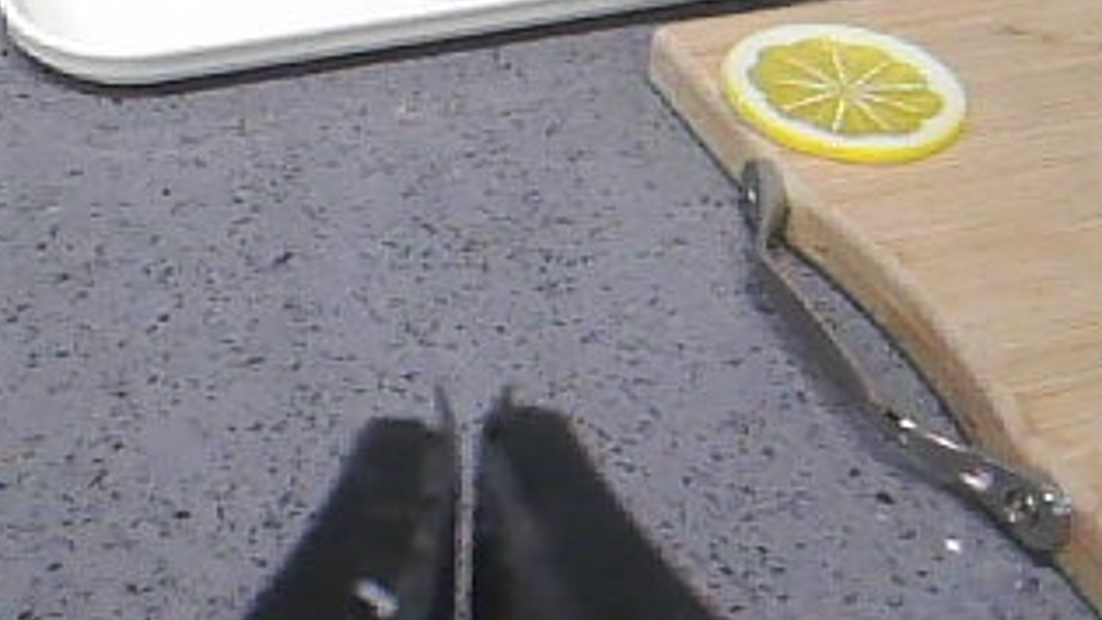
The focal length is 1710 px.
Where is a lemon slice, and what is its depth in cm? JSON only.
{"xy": [855, 96], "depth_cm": 41.2}
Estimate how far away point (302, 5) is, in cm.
47.3
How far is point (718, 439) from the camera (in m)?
0.33
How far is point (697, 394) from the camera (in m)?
0.34
